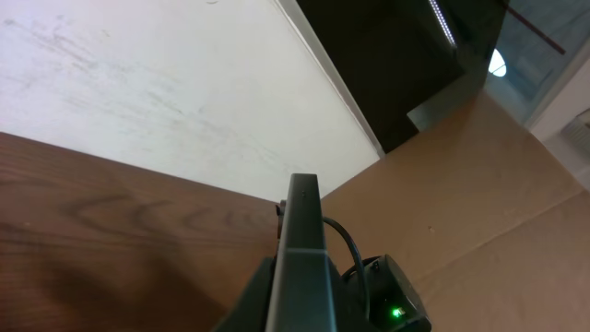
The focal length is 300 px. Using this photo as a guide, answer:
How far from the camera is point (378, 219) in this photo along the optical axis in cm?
107.2

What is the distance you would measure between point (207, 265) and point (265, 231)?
284mm

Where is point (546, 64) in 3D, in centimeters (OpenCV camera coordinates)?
(240.5, -98.9, 287.1)

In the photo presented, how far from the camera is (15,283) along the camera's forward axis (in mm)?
287

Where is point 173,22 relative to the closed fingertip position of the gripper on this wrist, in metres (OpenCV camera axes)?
(-0.147, -0.205, 0.259)

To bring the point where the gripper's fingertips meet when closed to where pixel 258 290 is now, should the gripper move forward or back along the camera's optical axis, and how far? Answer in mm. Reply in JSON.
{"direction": "back", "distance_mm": 26}

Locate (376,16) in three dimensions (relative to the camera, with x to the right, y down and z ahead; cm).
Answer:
(15.8, -30.2, 59.9)

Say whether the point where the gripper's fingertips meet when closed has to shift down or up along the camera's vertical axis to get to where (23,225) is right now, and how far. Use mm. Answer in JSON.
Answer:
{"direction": "down", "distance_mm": 31}

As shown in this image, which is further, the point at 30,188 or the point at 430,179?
the point at 430,179

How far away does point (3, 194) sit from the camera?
12.69 inches

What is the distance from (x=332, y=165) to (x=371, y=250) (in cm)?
34.5

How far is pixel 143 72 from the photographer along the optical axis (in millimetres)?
388

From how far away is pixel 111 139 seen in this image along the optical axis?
452 mm

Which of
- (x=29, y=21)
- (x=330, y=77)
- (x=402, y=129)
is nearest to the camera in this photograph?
(x=29, y=21)

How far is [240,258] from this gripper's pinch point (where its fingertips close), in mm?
576

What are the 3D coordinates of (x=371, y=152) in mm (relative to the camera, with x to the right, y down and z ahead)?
(259, -47, 1049)

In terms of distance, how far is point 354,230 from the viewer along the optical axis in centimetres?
110.1

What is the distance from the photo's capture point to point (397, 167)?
1.087 metres

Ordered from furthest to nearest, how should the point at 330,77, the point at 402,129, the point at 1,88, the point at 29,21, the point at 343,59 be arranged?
the point at 402,129, the point at 343,59, the point at 330,77, the point at 1,88, the point at 29,21

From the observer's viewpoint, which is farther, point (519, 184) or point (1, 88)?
point (519, 184)

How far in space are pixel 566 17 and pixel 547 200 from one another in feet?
8.899

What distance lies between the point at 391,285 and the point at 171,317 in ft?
1.063

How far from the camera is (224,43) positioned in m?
0.413

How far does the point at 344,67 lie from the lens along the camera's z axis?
66.6 cm

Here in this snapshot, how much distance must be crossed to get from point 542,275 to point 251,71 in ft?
3.146

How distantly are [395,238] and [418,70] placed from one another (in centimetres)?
55.2

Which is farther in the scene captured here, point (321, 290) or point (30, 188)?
point (30, 188)
